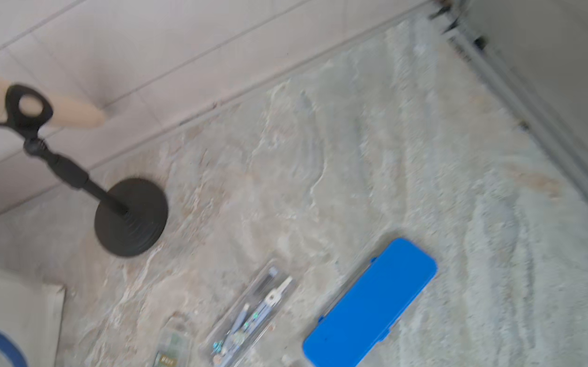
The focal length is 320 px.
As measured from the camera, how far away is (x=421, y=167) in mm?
418

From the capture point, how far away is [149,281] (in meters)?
0.389

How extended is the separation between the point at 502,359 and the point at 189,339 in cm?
31.8

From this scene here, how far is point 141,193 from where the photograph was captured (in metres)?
0.430

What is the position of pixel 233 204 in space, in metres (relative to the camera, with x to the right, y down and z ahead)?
(-0.086, 0.028, 0.425)

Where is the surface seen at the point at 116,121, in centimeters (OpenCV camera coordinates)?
(-28.0, -9.2, 46.2)

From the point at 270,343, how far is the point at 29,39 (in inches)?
16.90

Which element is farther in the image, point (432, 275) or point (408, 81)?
point (408, 81)

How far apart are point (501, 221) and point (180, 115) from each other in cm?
44.7

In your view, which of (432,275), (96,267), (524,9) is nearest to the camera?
(432,275)

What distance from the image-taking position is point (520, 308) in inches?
13.49

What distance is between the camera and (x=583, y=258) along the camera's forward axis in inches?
14.11

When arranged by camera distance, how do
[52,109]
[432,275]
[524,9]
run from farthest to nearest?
[524,9]
[432,275]
[52,109]

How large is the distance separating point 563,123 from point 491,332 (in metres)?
0.275

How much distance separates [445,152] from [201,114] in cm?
34.8

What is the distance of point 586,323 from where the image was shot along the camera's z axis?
33.3cm

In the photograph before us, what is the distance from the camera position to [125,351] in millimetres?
352

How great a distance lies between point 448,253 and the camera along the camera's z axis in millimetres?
372

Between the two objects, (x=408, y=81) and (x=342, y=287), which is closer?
(x=342, y=287)

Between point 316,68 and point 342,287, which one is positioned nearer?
point 342,287

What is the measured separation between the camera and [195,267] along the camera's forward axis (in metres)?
0.391

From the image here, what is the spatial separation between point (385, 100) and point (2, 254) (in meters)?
0.633

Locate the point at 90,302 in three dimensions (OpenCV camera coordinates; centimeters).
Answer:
(-28.4, 15.4, 38.4)
